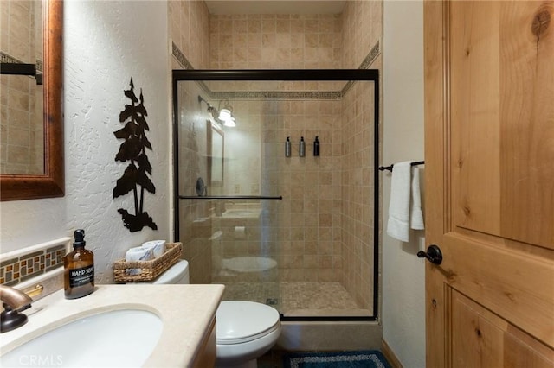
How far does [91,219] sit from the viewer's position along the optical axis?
0.92 m

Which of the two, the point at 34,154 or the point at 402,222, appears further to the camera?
the point at 402,222

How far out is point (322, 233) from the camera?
2535 millimetres

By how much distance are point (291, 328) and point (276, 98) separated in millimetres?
1916

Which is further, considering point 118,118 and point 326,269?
point 326,269

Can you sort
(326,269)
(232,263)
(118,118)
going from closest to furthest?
(118,118) < (232,263) < (326,269)

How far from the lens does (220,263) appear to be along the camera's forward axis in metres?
2.13

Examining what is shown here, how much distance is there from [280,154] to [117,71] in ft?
4.79

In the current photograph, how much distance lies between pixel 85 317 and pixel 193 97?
1.64 m

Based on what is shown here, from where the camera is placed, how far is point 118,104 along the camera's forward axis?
1070 mm

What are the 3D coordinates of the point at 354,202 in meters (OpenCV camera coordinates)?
(0.72, 0.17, 2.14)

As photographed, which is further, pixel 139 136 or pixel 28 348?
pixel 139 136

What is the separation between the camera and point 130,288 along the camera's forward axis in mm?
771

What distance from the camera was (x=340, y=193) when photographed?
252cm

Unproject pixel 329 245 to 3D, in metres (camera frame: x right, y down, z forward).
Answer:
(0.57, 0.68, 2.53)

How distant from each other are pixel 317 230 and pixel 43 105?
7.49ft

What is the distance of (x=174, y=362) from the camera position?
16.8 inches

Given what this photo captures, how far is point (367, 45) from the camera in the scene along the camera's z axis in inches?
72.1

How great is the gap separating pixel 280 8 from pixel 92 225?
8.67 ft

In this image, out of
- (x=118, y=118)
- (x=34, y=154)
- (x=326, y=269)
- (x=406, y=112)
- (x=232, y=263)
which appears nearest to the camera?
(x=34, y=154)

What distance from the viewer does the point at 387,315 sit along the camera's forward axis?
5.17 ft

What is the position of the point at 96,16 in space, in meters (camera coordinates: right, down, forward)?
(-0.73, -0.68, 0.93)

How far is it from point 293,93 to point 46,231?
90.2 inches
